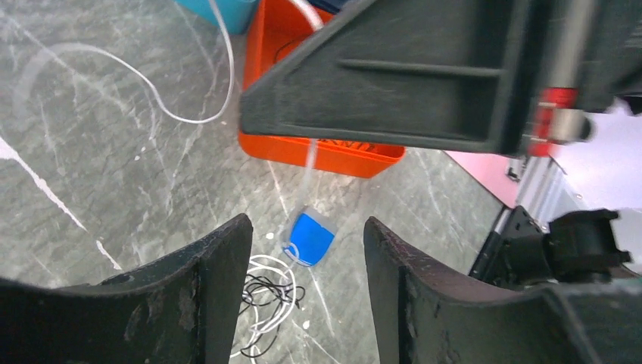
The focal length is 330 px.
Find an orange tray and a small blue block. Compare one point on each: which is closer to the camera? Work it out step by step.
Orange tray: pixel (279, 28), depth: about 41.8 cm
Small blue block: pixel (313, 234), depth: about 33.4 cm
Depths: 33.4 < 41.8
Answer: small blue block
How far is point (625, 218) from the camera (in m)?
0.349
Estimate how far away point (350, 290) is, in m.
0.356
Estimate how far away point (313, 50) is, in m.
0.097
